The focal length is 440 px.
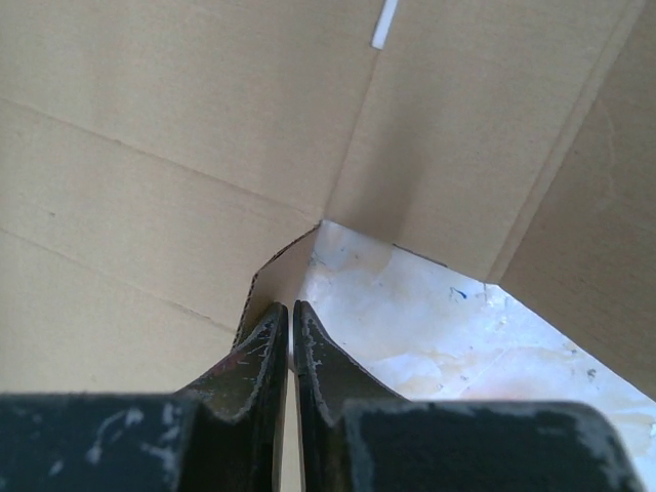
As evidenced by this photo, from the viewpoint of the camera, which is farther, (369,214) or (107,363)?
(107,363)

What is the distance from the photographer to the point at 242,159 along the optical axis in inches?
6.54

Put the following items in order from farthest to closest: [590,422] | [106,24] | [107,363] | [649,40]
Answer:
[107,363], [106,24], [649,40], [590,422]

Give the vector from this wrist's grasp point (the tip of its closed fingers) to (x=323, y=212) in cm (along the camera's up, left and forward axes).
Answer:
(3.4, -1.1, 1.7)

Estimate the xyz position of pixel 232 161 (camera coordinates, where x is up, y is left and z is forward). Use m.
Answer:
(0.032, 0.037, 0.167)

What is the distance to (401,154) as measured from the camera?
15.3 cm

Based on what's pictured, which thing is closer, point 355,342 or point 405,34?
point 405,34

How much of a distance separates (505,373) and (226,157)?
5.26 inches

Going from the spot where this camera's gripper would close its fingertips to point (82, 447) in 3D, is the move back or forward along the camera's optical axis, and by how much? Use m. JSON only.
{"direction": "back", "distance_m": 0.118}

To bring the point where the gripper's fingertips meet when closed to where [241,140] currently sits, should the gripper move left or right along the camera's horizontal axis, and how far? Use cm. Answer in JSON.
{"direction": "left", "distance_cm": 2.0}

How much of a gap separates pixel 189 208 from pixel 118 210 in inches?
1.35

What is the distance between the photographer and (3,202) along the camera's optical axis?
19.8 cm

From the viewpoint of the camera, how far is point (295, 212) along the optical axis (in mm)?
168

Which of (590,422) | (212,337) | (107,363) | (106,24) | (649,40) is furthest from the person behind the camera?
(107,363)

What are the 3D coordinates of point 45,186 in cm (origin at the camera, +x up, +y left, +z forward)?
(2.7, 12.6, 19.0)

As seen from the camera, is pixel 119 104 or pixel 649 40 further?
pixel 119 104

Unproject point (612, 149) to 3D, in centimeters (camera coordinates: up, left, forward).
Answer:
(2.9, -8.6, 13.9)

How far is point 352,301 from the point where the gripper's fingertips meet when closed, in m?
0.034

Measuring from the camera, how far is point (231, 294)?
18.5 centimetres

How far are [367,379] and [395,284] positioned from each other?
0.086 m

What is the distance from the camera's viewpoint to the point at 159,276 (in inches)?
7.52

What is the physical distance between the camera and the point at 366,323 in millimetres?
176

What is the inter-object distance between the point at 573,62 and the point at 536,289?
7.1 centimetres

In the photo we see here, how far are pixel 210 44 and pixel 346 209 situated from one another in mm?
76

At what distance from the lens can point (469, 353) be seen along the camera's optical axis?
17.0 centimetres

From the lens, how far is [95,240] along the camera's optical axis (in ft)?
0.632

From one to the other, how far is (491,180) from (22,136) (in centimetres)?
19.2
